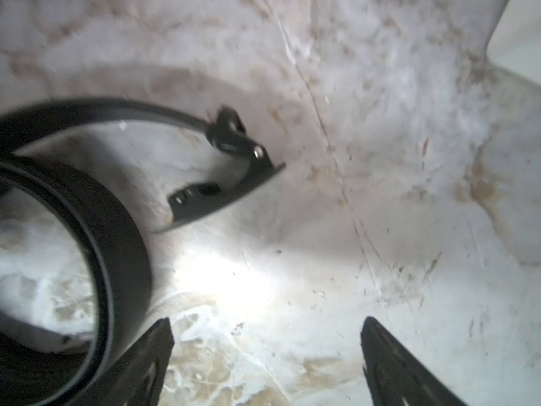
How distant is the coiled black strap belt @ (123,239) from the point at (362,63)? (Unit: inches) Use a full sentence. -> The distance of the point at (362,63) from the coiled black strap belt @ (123,239) is about 6.3 inches.
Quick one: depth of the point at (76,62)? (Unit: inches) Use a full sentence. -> The distance from the camera to the point at (76,62) is 5.1 inches.
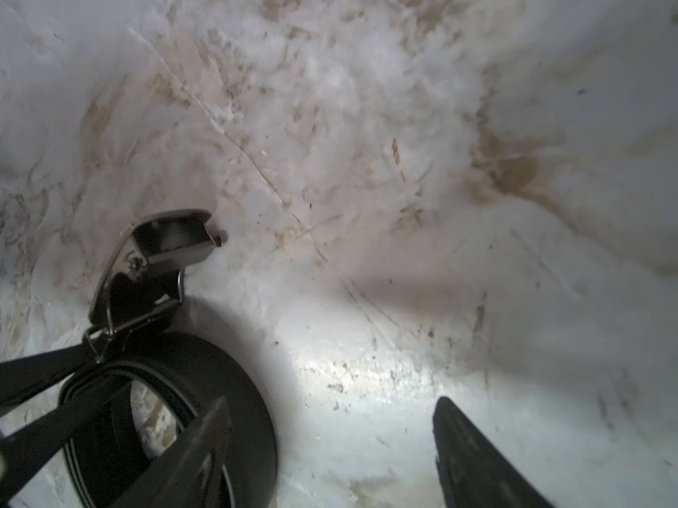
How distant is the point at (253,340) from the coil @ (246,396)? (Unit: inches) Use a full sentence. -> The distance of the coil @ (246,396) from the point at (253,340) is about 1.0 inches.
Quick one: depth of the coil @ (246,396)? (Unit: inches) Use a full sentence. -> The distance from the camera to the coil @ (246,396) is 5.8 inches.
